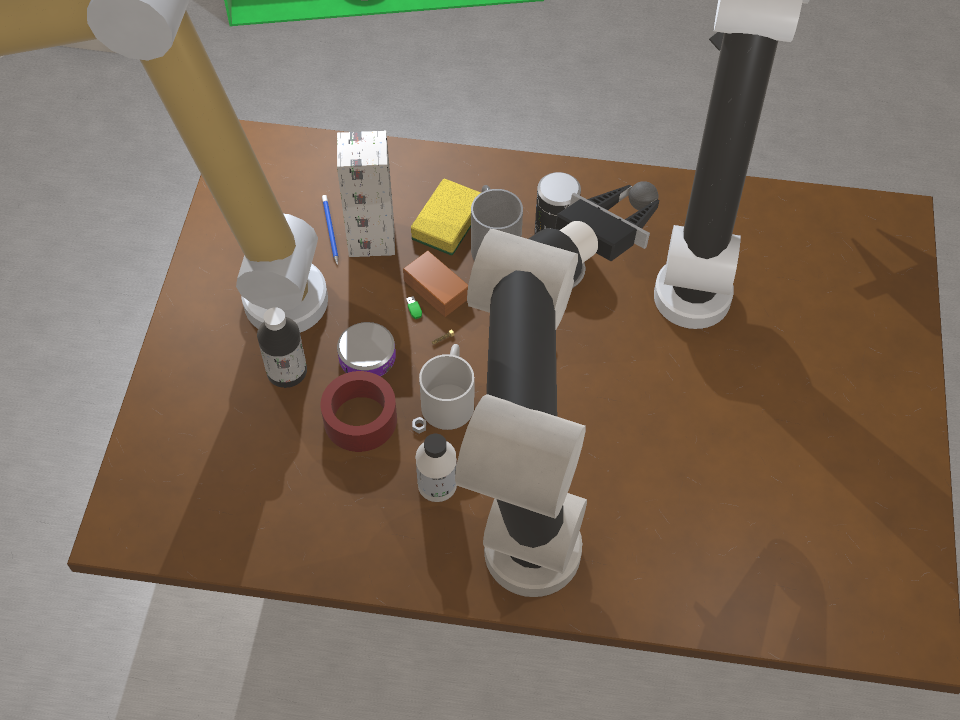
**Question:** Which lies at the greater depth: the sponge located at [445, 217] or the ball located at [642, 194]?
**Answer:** The sponge.

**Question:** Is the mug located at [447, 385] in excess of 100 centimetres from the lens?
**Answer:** Yes.

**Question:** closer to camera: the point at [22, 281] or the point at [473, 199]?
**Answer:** The point at [473, 199].

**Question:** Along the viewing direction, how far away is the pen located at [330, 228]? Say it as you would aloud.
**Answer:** Two hundred two centimetres.

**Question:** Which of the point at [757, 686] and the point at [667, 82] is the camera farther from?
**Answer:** The point at [667, 82].

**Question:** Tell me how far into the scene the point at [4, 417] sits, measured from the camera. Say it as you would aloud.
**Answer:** Two hundred fifty-six centimetres.

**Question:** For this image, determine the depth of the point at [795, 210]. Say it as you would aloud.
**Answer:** Two hundred five centimetres.

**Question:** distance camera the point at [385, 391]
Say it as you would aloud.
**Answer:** One hundred eighty-one centimetres.

